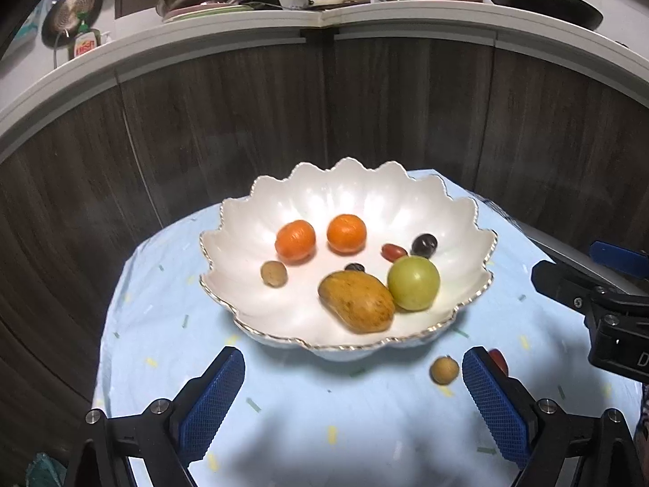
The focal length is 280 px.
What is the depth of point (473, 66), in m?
0.33
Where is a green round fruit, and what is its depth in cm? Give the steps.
Pixel: (413, 279)
Edge pixels: (413, 256), (413, 310)
Size in pixels = 310 - 256 = 54 px
True size ≈ 4.7 cm
Distance from the camera = focal length * true size / size in pixels = 280 * 4.7 / 54 = 24.4 cm
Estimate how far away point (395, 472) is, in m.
0.15
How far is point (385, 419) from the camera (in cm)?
18.4
